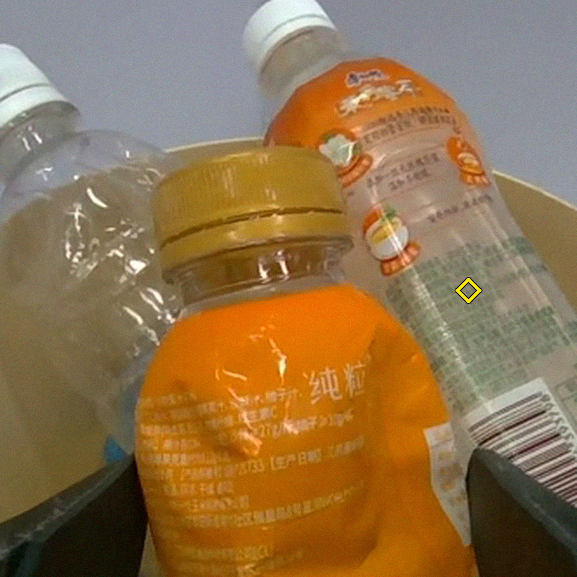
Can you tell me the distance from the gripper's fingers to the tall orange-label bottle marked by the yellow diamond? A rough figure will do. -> I'd put it at 6 cm.
